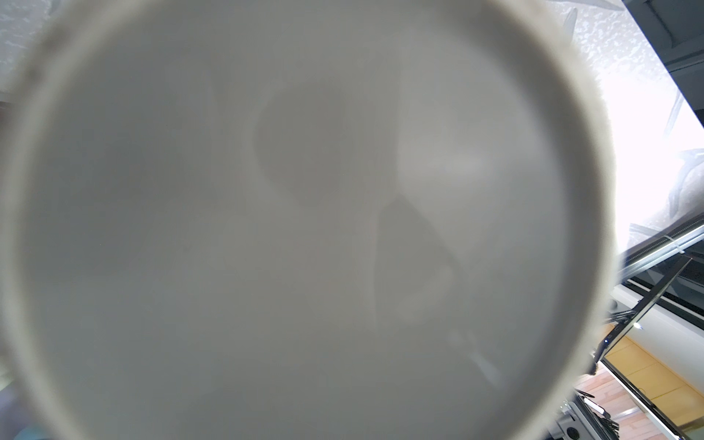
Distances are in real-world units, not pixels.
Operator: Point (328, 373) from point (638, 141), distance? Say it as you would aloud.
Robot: Thirty-five inches
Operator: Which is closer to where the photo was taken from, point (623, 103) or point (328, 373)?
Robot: Point (328, 373)
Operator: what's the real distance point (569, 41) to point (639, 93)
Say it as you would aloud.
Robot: Seven inches
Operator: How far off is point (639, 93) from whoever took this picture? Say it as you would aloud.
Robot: Twenty-two inches
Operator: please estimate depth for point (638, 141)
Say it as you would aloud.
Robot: Twenty-three inches
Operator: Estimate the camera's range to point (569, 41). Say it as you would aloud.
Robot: Twenty-three inches
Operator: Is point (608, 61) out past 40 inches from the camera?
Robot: No
